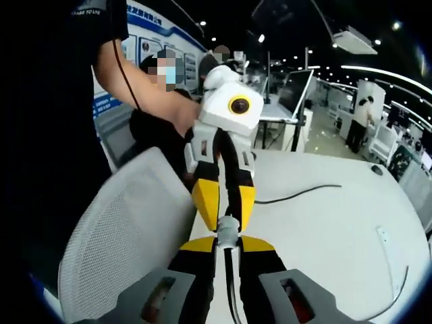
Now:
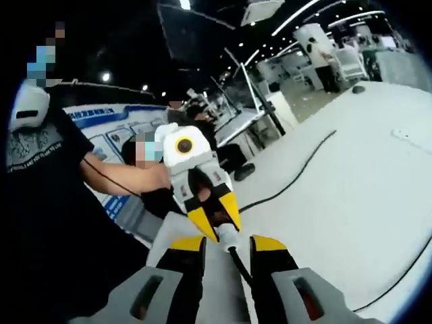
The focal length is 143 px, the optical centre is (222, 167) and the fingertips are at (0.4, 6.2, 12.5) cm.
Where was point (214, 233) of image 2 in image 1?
[216, 220]
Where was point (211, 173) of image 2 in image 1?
[240, 150]
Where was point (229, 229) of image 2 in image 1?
[235, 226]
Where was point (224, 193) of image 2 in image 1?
[246, 183]
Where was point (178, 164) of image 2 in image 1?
[218, 117]
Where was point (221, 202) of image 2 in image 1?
[240, 191]
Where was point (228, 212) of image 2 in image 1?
[242, 206]
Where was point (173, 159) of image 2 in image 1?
[217, 109]
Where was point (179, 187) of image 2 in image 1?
[201, 139]
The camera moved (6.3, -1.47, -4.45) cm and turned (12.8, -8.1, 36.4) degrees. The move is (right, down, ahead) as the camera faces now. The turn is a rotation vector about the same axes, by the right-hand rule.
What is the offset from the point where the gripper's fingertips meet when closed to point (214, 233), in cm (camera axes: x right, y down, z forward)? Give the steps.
In image 1: (216, 220)
Lens distortion: small
Without the rotation = (216, 220) rotated by (-12.8, 8.1, -36.4) degrees = (283, 245)
Disparity in x = 283 - 214 = 69 px
Pixels from centre = 283 - 222 = 61 px
Depth = (focal length * move right - pixels from centre * move ahead) / disparity = (143 * 6.3 - 61 * (-4.45)) / 69 = (900.9 - (-271.45)) / 69 = 1172.35 / 69 = 17.0 cm
Right of the camera ~ -1.1 cm
Down from the camera ~ 8.6 cm
From the fingertips = (right, down, depth) - fingertips = (-1.1, 8.6, 17.0) - (0.4, 6.2, 12.5) = (-1.5, 2.4, 4.5) cm
Would the fingertips close on that exact spot? no
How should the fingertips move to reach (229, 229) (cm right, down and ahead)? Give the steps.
In image 1: (235, 226)
Lens distortion: small
Without the rotation = (235, 226) rotated by (-12.8, 8.1, -36.4) degrees = (306, 239)
Disparity in x = 306 - 229 = 77 px
Pixels from centre = 306 - 222 = 84 px
Depth = (focal length * move right - pixels from centre * move ahead) / disparity = (143 * 6.3 - 84 * (-4.45)) / 77 = (900.9 - (-373.8)) / 77 = 1274.7 / 77 = 16.6 cm
Right of the camera ~ 0.9 cm
Down from the camera ~ 7.7 cm
From the fingertips = (right, down, depth) - fingertips = (0.9, 7.7, 16.6) - (0.4, 6.2, 12.5) = (0.5, 1.5, 4.1) cm
Would the fingertips close on that exact spot? no
